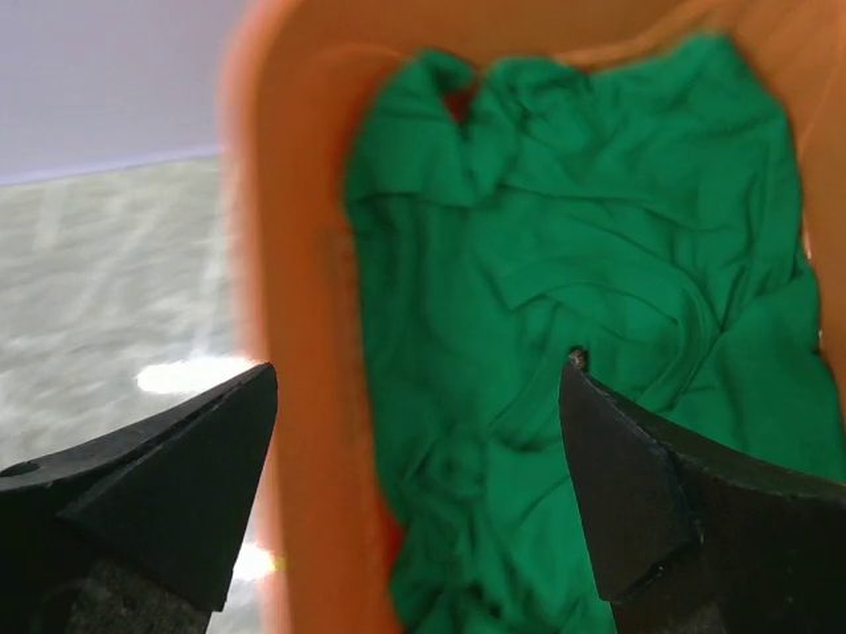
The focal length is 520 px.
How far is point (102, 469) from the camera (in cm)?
7.7
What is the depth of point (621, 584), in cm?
10.0
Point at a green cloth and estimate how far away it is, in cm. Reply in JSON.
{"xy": [610, 211], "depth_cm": 30.0}
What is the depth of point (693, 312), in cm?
29.0
